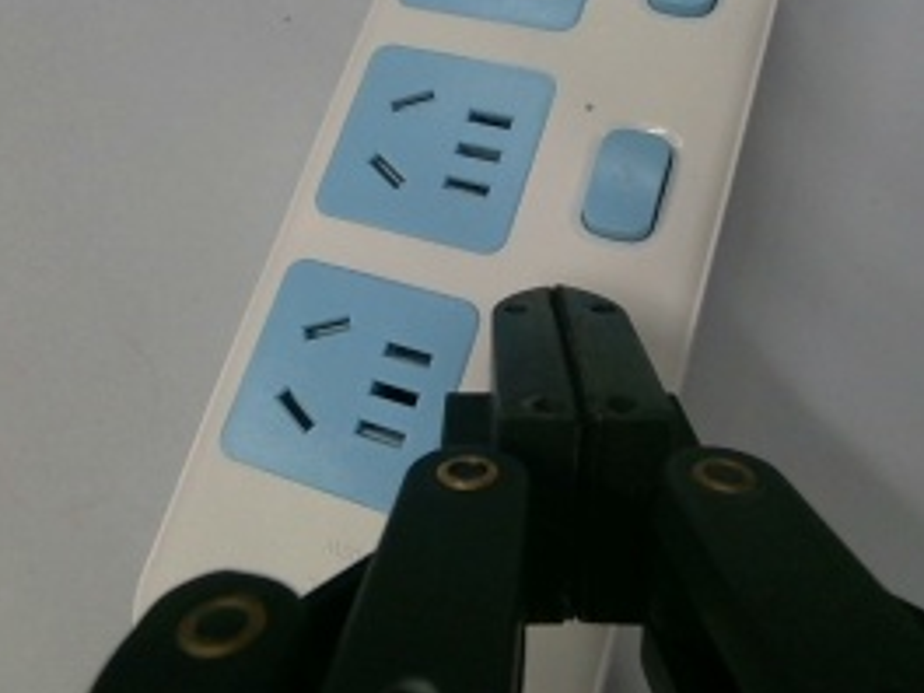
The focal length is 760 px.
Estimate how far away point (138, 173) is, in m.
0.17
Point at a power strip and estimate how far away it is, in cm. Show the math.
Location: (523, 152)
Edge pixels: (303, 178), (690, 333)
Span in the image = √((690 - 303)² + (333 - 178)²) = 417 px
Physical span ≈ 6.9 cm
Depth = focal length × physical span / span in the image = 760 × 6.9 / 417 = 12.6 cm
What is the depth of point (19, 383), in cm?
16.2
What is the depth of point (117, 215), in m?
0.17
